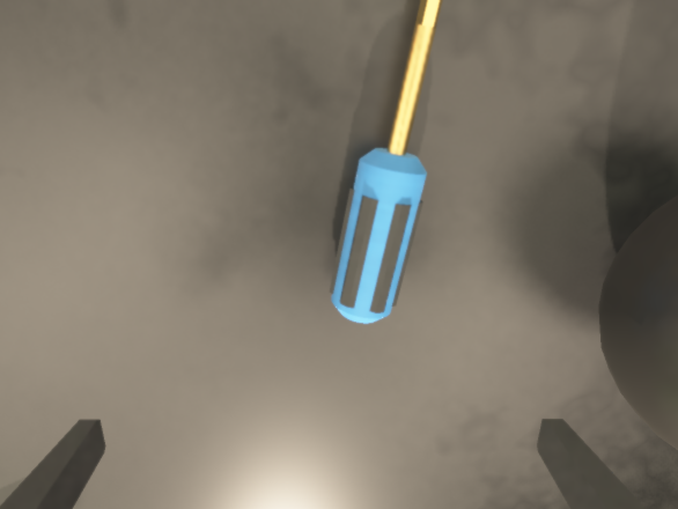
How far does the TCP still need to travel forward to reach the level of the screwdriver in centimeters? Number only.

2.6

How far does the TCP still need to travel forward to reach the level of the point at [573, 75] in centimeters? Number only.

4.3

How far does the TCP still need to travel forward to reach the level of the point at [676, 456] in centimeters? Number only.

4.7

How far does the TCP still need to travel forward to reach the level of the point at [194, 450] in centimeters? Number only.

4.3

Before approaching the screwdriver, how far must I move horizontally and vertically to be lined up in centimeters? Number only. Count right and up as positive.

(1.5, 4.3)

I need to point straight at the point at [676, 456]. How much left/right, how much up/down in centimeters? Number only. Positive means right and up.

(12.0, -4.9)

